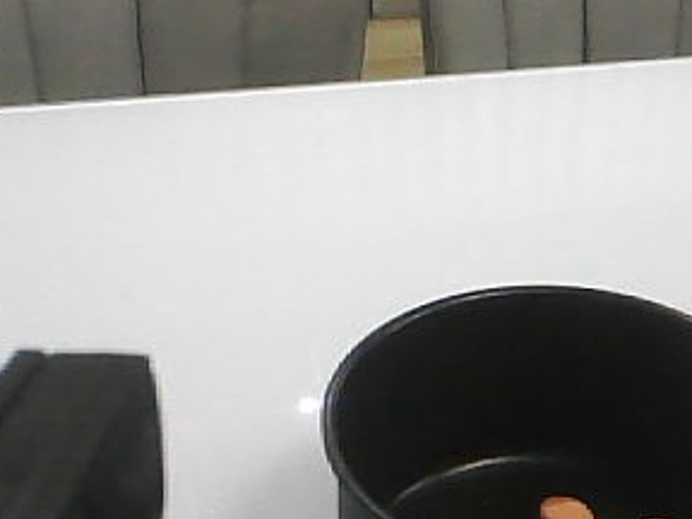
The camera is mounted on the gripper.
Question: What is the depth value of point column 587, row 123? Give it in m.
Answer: 0.862m

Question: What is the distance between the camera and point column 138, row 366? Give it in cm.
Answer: 10.6cm

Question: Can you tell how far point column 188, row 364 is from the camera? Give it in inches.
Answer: 23.7in

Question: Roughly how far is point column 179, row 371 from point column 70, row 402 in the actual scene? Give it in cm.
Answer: 50.0cm

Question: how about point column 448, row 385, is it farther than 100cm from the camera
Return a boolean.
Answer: False

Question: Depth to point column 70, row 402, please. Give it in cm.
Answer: 10.1cm

